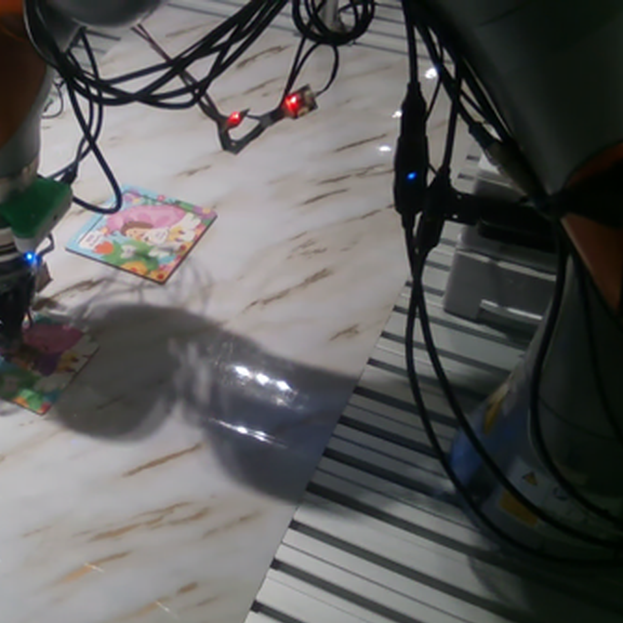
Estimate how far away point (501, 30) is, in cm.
46.3
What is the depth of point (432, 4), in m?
0.479
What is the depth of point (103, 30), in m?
0.580
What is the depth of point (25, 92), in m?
0.675
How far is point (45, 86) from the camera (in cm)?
69.7
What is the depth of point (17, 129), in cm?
69.9
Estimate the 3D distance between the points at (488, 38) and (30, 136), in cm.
39.3
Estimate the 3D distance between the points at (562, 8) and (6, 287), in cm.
56.8
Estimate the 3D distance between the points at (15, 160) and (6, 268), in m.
0.138
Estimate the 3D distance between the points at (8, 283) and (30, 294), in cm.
9.8
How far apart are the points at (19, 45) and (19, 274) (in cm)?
25.8
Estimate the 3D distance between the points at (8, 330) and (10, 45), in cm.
35.8
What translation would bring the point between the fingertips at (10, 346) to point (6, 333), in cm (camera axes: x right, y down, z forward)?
0.7, -1.5, -5.0
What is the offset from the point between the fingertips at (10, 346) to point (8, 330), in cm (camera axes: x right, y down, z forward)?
0.9, -1.9, -5.0
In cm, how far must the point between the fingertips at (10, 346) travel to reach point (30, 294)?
7.0
